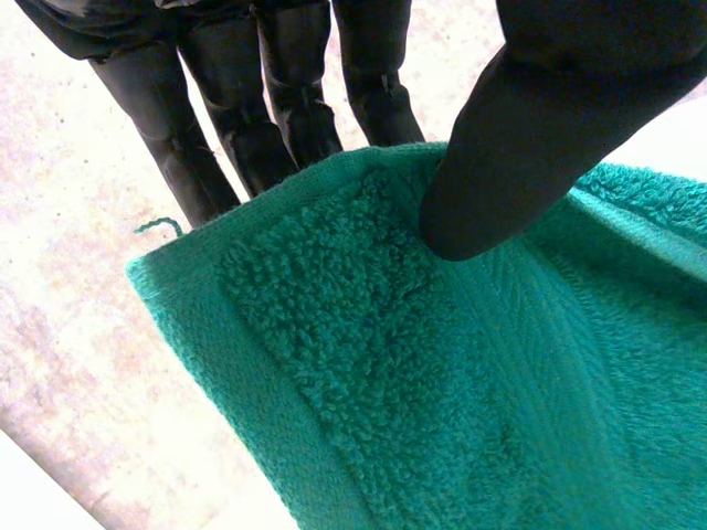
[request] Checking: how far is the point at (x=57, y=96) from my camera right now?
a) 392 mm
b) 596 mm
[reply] b)
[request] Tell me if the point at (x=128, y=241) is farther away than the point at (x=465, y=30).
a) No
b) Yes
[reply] a)
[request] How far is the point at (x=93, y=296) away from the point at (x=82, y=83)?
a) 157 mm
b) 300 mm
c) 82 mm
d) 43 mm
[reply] b)
